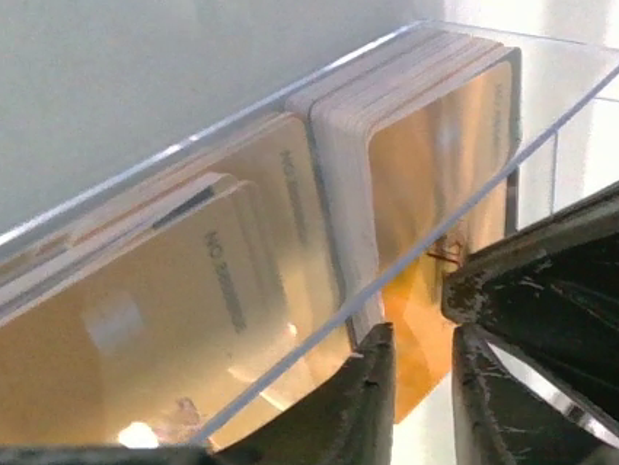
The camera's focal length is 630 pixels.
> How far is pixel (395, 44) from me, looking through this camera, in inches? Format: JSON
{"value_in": 6.5}
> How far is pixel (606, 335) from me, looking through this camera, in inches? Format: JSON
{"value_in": 4.9}
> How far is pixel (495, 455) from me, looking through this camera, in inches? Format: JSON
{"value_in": 2.7}
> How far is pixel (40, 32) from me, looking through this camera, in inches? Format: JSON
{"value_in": 4.4}
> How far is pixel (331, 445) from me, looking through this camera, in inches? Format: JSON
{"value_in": 3.1}
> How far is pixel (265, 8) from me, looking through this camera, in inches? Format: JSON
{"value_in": 5.4}
